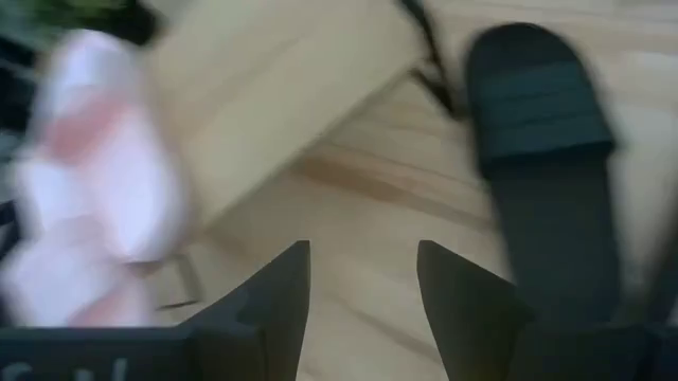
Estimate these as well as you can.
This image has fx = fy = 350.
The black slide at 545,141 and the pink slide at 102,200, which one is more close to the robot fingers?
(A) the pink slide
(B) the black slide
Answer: B
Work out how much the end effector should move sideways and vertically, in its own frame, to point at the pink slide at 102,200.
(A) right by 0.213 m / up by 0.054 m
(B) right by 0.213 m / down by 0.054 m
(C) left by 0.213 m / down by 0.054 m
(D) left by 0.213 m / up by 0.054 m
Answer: C
